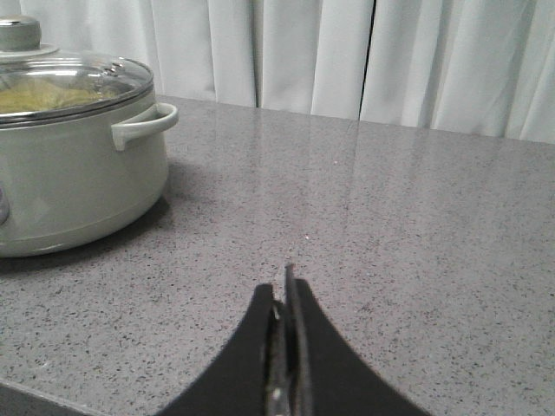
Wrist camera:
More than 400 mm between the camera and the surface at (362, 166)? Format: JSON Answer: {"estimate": true}
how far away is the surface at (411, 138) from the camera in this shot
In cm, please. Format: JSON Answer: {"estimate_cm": 72}
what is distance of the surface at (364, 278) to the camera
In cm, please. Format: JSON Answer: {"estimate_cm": 39}
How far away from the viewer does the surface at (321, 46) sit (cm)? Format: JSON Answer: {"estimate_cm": 75}
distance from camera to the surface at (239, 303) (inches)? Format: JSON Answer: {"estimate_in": 14}
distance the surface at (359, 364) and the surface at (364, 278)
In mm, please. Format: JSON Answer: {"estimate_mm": 326}
